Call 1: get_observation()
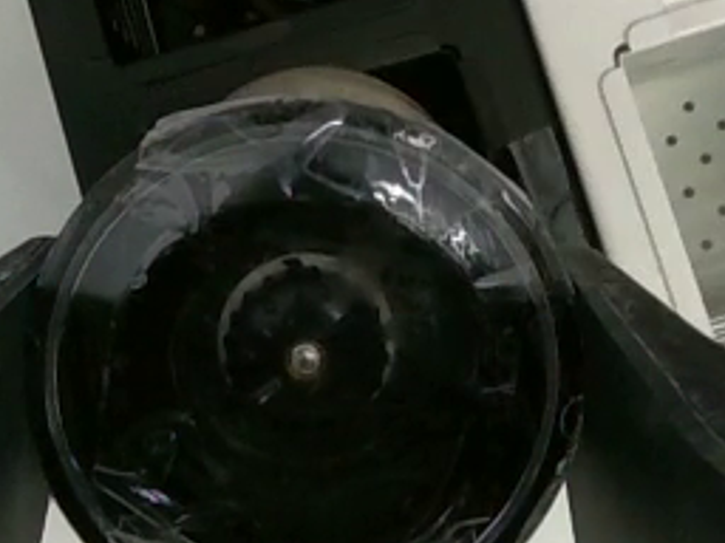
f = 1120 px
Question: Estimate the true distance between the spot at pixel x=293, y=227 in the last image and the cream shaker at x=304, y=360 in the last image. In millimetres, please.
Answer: 15 mm

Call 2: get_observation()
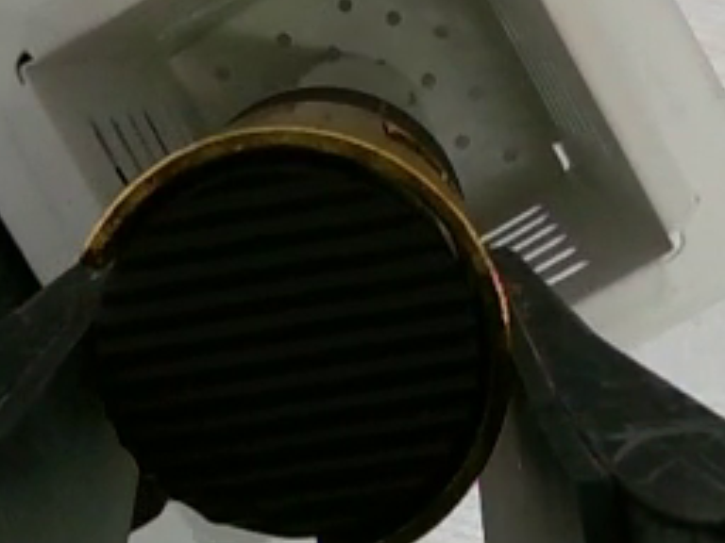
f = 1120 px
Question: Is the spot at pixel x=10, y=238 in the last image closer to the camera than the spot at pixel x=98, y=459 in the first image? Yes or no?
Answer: No

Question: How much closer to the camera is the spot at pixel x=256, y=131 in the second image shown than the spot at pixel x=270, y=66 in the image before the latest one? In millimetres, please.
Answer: 127 mm

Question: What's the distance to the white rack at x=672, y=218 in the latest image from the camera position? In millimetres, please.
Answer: 170 mm

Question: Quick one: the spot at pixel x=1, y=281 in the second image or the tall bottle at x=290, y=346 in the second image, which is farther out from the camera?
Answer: The spot at pixel x=1, y=281 in the second image

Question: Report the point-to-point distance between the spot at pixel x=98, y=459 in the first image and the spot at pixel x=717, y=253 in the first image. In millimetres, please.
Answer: 271 mm

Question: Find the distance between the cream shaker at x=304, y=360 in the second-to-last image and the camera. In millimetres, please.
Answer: 125 mm

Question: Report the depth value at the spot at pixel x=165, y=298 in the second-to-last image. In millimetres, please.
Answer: 123 mm

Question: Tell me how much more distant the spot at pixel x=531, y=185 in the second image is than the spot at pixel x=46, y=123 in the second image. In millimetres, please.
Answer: 103 mm

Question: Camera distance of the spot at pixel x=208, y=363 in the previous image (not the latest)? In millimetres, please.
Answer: 124 mm

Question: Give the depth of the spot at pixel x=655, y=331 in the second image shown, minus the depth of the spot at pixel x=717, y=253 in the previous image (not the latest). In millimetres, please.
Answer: -180 mm

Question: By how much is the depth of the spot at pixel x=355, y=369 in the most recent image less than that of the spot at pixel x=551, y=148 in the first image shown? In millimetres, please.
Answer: 127 mm

